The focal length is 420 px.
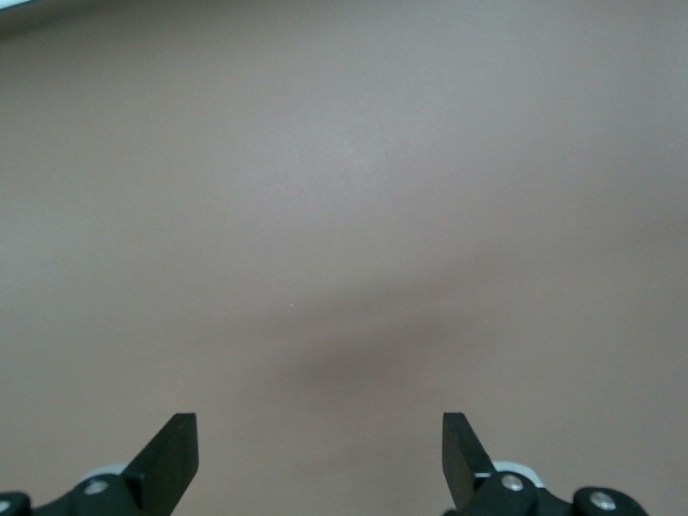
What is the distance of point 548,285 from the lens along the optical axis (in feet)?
1.834

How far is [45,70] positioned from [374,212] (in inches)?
18.34

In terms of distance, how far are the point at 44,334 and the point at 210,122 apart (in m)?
0.377

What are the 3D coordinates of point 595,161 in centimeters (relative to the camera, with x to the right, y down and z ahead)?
(32.3, -13.2, 54.0)

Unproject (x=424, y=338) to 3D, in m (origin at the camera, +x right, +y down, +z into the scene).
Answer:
(0.105, 0.103, 0.570)

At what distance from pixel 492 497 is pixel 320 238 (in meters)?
0.472

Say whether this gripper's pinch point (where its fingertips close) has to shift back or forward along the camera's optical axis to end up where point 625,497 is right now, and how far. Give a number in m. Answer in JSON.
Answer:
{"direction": "back", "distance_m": 0.070}

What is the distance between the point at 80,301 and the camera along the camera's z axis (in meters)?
0.572

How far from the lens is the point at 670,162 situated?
1.766 ft

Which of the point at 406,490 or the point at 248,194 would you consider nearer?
the point at 248,194

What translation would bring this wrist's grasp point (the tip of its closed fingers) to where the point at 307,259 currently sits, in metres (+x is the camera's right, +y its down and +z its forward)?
(-0.042, -0.066, 0.396)

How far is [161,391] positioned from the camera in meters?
0.585

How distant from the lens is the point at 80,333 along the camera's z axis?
0.577 m

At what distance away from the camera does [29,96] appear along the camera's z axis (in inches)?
21.30

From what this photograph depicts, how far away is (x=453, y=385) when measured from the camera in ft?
1.892

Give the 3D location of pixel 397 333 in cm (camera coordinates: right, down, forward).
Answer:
(6.8, 9.7, 57.0)

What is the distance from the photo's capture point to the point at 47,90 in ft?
1.772

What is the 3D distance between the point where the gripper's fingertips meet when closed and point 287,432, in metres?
0.467

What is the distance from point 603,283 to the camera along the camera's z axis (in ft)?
1.829

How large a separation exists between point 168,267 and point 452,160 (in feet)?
1.329

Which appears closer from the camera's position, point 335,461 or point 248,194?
point 248,194

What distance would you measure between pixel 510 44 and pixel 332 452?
0.596 m

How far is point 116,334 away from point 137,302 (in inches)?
2.20

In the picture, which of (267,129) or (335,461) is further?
(335,461)

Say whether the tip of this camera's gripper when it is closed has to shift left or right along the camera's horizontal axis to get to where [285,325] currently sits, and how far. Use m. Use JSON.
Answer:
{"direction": "left", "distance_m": 0.074}
